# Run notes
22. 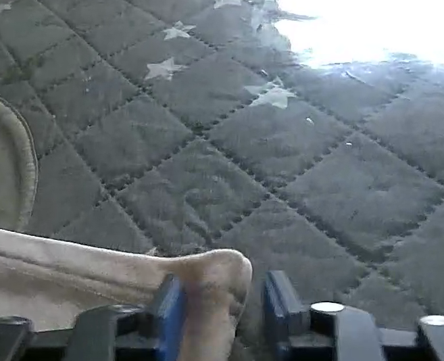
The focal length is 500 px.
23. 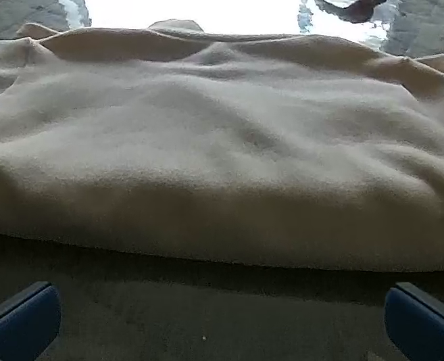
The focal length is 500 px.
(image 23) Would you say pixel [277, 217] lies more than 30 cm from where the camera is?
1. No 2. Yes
1.
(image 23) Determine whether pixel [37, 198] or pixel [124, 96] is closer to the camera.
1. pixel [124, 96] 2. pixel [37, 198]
2.
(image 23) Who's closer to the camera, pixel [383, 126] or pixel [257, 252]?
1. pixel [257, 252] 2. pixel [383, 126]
1.
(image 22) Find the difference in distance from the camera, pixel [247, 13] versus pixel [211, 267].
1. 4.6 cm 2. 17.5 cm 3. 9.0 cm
2.
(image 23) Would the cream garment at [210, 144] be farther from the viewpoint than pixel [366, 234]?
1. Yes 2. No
1.
